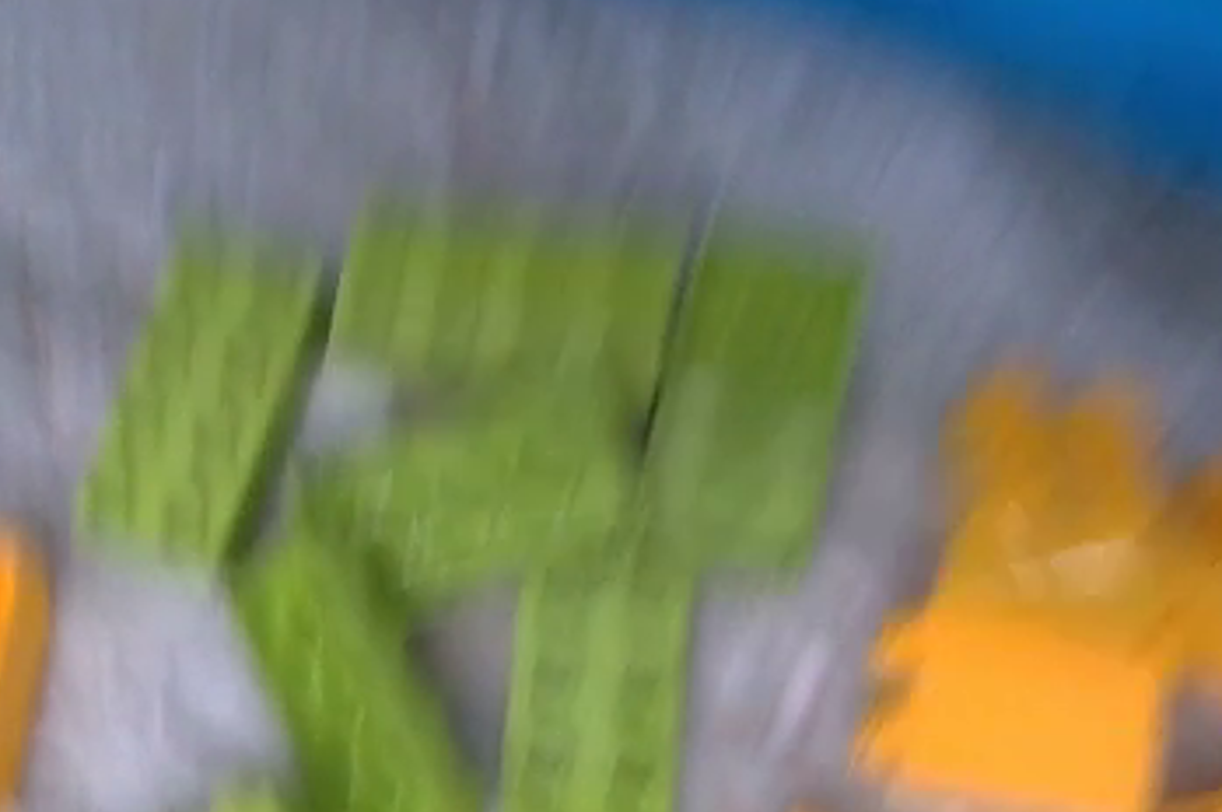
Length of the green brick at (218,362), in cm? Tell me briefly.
Measured end to end, the green brick at (218,362) is approximately 6.2 cm.

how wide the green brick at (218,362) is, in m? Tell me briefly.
The span of the green brick at (218,362) from edge to edge is 0.034 m.

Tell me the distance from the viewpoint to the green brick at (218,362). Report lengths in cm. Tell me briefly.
The estimated depth of the green brick at (218,362) from the camera is 26.4 cm.

